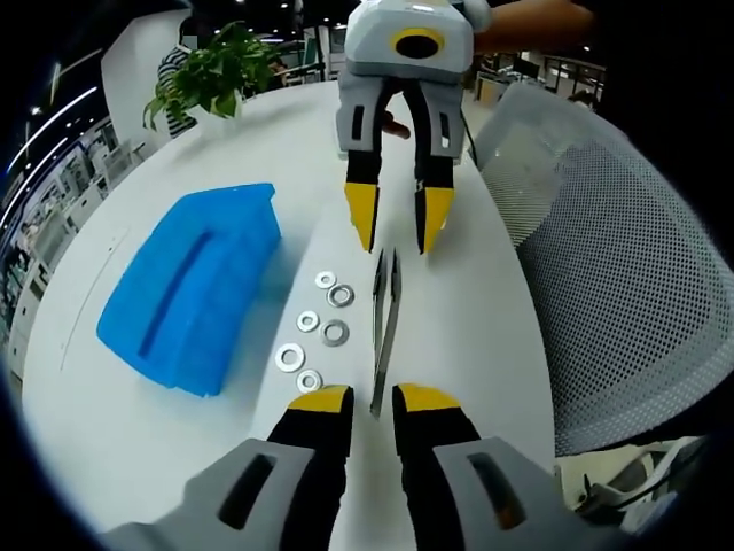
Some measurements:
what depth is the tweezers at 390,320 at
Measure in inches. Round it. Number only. 6
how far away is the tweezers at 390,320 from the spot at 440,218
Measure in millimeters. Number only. 77
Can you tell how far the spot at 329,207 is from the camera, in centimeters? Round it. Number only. 24
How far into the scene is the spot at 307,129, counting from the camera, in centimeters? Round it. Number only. 43
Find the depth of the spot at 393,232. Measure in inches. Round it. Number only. 8
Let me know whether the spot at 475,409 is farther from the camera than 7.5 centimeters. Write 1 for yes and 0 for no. 1
